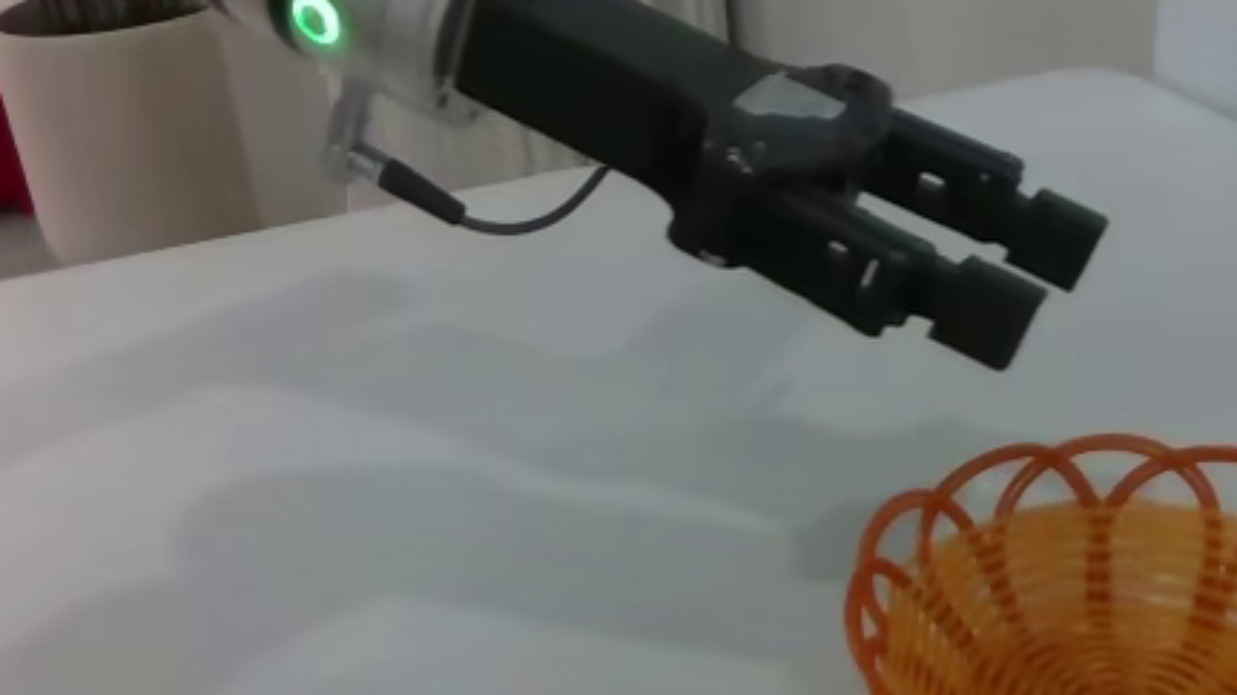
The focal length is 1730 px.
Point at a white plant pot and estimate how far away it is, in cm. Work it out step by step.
Location: (121, 116)
Edges: (19, 146), (230, 93)
Size in pixels = sqrt((230 - 19)^2 + (146 - 93)^2) = 218 px
Physical size ≈ 26.4 cm
Depth = focal length * physical size / size in pixels = 1730 * 26.4 / 218 = 209.5 cm
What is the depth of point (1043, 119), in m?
0.786
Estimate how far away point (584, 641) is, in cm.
45.4
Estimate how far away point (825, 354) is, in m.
0.593
